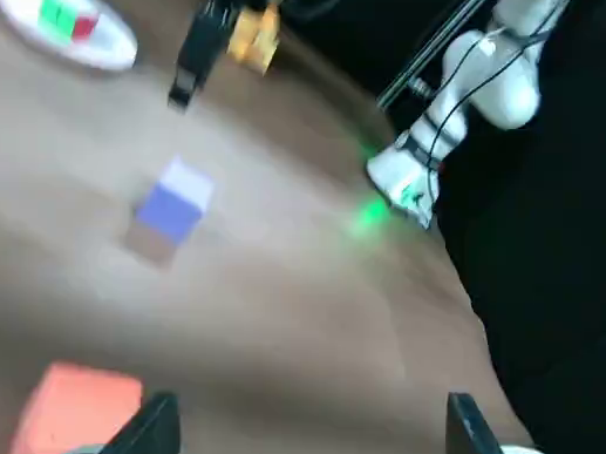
If the camera image were accidentally flipped horizontally twice, which side of the gripper would the orange foam block seen at 77,405 be on, right or left? Left.
If the gripper swept sideways toward the purple block seen at 164,211, which of its sides, left or right, would the gripper reach first, as seen from the camera? Right.
Viewing the camera frame through a mirror by mistake, on which side of the gripper would the purple block seen at 164,211 seem to be, left or right? Right.
Flicking between left and right images of a stereo camera here, which would appear to jump less: the purple block seen at 164,211 or the orange foam block seen at 77,405? The purple block.
